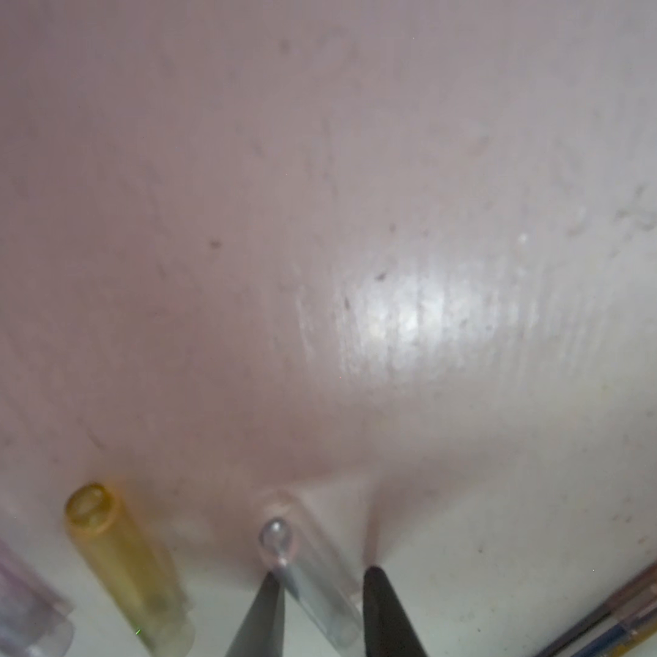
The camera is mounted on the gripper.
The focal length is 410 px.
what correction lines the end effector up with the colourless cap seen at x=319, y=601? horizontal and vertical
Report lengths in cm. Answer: left by 0.1 cm / down by 0.8 cm
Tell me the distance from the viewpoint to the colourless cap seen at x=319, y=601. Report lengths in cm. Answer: around 10.2 cm
